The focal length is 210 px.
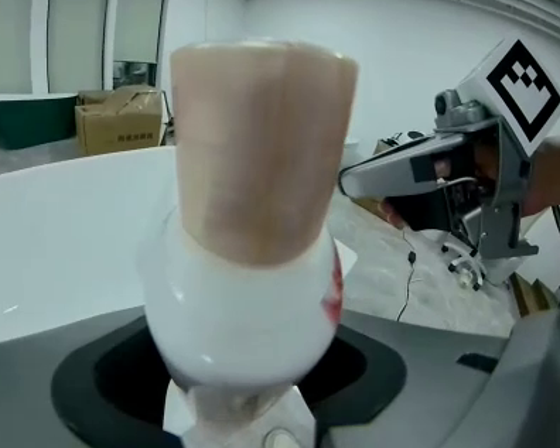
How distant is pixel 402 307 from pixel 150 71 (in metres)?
4.221

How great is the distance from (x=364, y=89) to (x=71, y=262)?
331.0cm

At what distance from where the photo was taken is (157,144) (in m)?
1.880

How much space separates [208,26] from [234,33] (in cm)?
55.2

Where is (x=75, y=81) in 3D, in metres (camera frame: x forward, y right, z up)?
(1.682, -2.751, 1.960)

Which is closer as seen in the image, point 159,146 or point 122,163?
point 122,163

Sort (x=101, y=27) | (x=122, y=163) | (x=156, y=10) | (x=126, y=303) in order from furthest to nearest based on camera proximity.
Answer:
(x=156, y=10)
(x=101, y=27)
(x=126, y=303)
(x=122, y=163)

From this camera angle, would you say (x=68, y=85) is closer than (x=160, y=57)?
Yes

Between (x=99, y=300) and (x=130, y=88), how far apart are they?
208.1cm

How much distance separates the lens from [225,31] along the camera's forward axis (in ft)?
9.179

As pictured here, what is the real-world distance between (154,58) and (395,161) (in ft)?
12.838

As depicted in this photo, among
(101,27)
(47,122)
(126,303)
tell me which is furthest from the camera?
(101,27)

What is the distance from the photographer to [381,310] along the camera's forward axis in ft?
4.090

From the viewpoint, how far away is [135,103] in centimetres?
144.3

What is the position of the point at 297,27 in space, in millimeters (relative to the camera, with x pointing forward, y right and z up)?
(2536, 439, 2963)

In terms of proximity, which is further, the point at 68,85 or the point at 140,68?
the point at 140,68

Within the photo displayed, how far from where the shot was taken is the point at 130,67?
7.121 feet

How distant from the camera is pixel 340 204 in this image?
2203mm

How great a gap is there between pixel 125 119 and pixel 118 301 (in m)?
1.650

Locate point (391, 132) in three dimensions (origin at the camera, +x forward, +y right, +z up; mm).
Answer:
(2538, 1459, 1114)

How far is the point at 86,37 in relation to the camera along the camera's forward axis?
1437 mm

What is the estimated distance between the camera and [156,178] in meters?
0.704

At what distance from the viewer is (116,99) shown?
57.50 inches
